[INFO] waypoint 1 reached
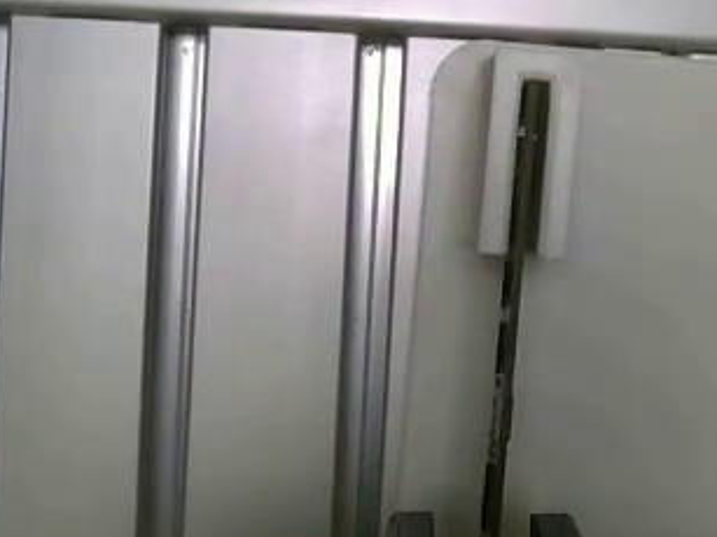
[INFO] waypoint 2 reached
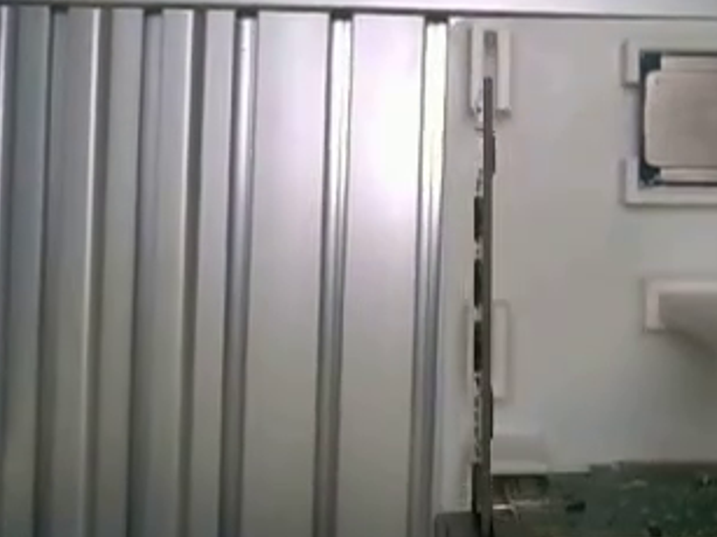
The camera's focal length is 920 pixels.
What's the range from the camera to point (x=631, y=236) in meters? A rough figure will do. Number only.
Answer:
0.36
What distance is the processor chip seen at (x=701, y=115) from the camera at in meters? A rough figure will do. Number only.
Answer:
0.34
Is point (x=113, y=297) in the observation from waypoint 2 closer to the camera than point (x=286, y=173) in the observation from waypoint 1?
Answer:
no
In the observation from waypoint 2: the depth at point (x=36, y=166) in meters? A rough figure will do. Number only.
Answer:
0.39
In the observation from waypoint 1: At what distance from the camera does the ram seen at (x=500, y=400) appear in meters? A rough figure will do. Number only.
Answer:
0.17
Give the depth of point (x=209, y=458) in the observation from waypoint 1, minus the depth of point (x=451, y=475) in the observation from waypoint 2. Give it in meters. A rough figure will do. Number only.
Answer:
-0.19
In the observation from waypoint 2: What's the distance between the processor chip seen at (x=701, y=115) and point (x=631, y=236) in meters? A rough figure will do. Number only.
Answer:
0.05
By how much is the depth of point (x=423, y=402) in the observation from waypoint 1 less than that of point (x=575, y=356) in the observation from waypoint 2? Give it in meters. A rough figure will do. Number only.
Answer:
0.19
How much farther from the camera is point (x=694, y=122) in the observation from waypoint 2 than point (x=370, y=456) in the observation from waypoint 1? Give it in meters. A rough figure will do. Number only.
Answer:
0.15
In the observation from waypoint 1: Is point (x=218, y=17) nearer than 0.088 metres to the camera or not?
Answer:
no
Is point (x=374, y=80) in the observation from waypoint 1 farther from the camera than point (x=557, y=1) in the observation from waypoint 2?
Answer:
no
